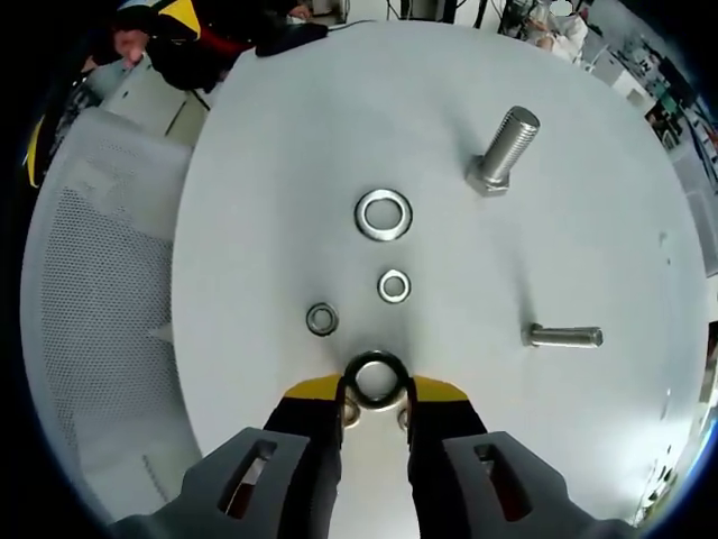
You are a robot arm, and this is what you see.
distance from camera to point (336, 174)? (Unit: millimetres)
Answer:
The camera is 152 mm from point (336, 174).
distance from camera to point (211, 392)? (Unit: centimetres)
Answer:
The camera is 12.6 cm from point (211, 392).
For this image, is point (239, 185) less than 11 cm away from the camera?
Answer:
No
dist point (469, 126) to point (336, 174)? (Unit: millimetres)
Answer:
120 mm
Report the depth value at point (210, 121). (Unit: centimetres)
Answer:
18.2 cm.
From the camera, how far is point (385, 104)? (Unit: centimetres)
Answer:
Looks like 16.5 cm.
